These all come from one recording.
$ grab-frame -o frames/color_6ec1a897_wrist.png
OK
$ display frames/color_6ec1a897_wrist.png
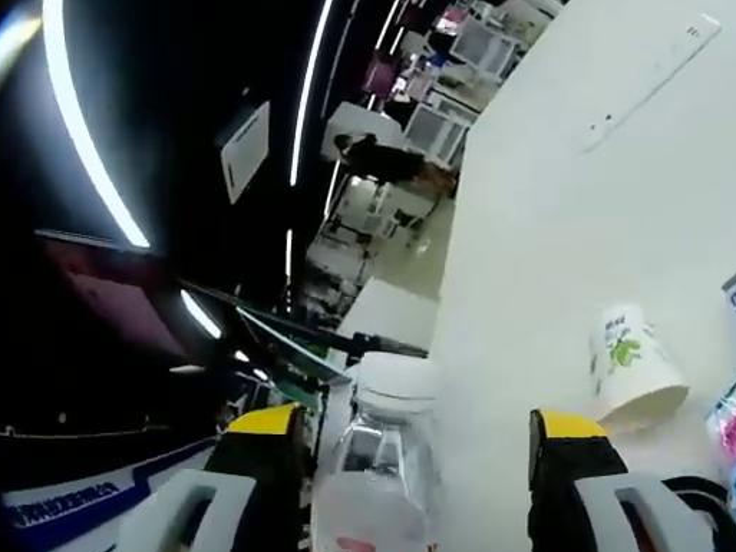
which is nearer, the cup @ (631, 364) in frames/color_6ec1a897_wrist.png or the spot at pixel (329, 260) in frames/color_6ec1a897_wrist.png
the cup @ (631, 364) in frames/color_6ec1a897_wrist.png

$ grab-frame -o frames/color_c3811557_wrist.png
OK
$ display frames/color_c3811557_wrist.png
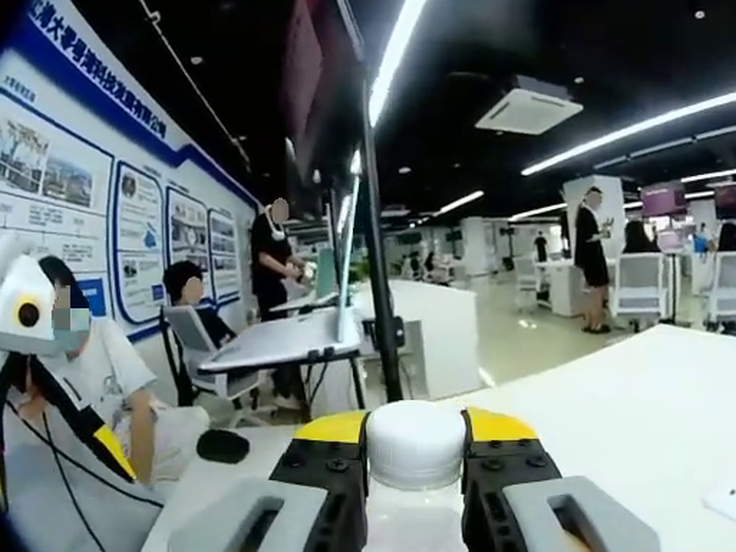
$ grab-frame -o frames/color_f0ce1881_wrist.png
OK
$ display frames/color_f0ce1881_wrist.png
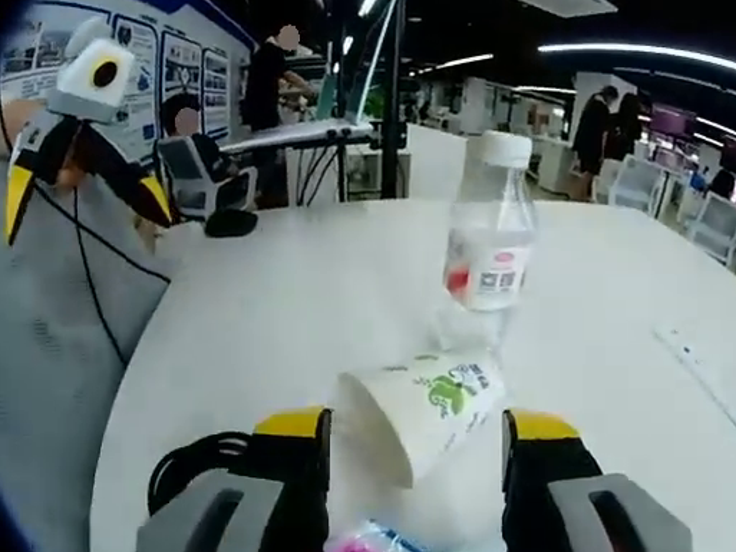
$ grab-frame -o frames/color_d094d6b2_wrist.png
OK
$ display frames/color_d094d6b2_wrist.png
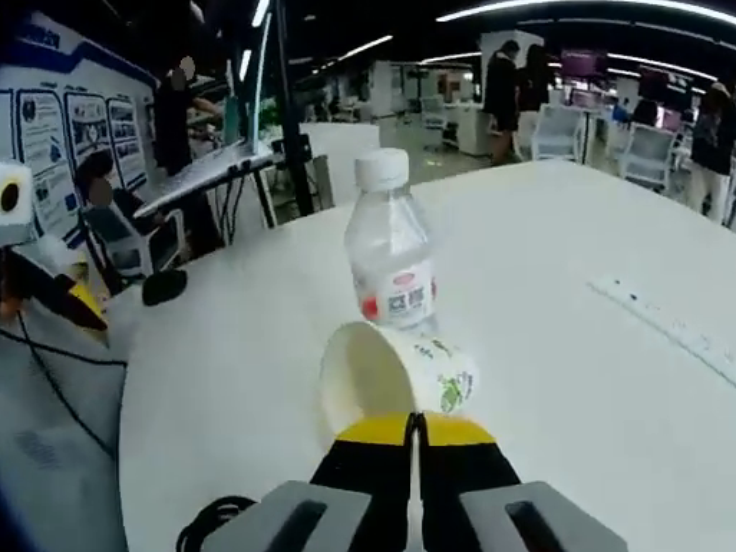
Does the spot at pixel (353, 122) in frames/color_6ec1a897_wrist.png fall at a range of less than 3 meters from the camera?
no

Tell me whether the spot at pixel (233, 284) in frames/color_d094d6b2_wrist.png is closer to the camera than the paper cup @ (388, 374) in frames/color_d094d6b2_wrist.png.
no

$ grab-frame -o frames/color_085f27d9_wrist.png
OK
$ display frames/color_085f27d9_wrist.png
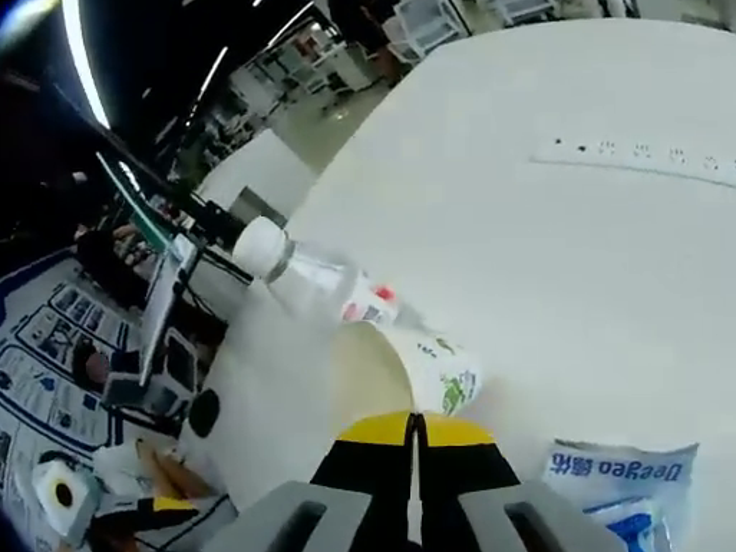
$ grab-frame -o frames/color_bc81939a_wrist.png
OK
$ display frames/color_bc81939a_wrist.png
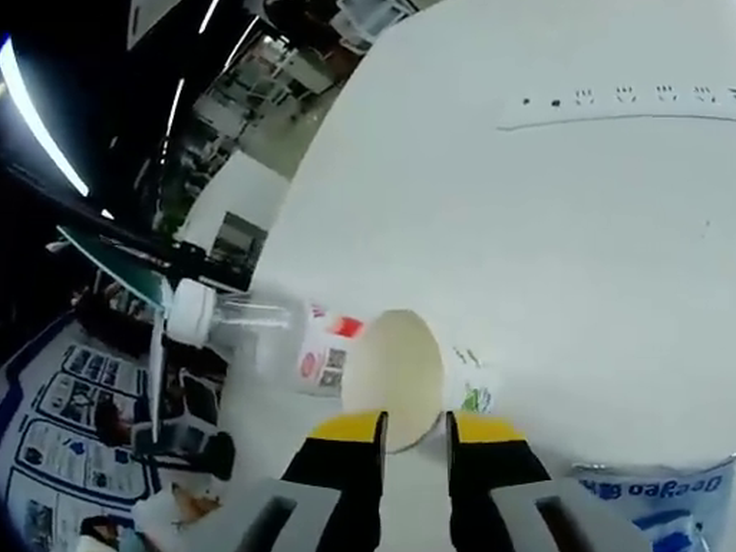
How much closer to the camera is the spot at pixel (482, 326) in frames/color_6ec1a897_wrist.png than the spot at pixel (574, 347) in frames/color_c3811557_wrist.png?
2.0 meters

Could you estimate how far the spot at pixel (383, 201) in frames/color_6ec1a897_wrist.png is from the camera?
roughly 4.4 meters

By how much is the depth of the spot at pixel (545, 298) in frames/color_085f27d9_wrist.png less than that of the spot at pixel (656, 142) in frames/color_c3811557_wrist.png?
2.5 meters

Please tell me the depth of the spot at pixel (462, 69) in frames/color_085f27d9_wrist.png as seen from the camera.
roughly 0.5 meters

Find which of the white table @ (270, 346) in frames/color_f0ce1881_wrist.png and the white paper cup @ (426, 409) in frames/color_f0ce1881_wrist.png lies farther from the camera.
the white table

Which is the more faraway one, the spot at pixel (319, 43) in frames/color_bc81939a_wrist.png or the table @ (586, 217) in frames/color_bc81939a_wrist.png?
the spot at pixel (319, 43) in frames/color_bc81939a_wrist.png

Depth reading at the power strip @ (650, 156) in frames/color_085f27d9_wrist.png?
roughly 0.2 meters

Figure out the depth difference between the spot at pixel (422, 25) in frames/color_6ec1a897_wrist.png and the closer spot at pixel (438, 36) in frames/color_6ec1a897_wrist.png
roughly 0.4 meters

